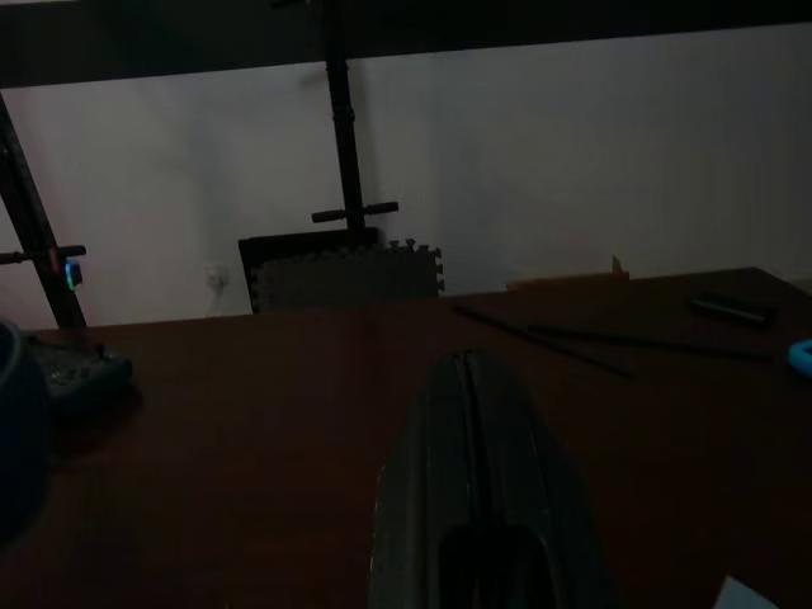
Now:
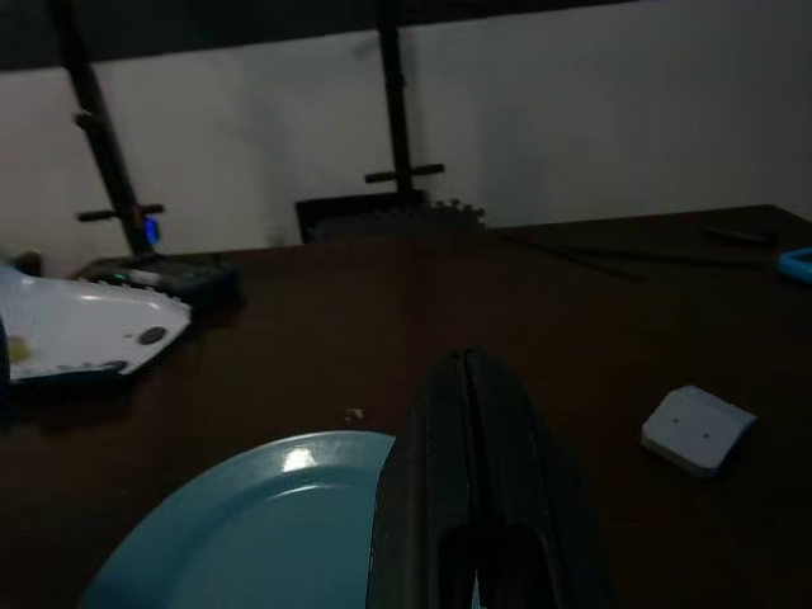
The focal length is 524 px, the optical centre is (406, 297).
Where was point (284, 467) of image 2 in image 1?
out of view
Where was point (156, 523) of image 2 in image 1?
out of view
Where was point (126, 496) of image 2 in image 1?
out of view
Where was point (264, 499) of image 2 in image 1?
out of view
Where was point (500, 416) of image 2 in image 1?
on the gripper
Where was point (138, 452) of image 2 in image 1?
out of view
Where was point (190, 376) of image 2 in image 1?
[29, 545]
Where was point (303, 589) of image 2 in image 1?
out of view
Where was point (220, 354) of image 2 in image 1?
[83, 501]
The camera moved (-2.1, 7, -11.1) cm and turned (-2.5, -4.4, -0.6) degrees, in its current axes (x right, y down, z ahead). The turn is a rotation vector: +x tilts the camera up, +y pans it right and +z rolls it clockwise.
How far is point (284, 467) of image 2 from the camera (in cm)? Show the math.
Match in image 1: out of view, so can't triangulate
Depth by eye: about 32.8 cm
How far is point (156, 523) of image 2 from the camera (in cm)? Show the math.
Match in image 1: out of view, so can't triangulate
Depth by eye: about 29.6 cm
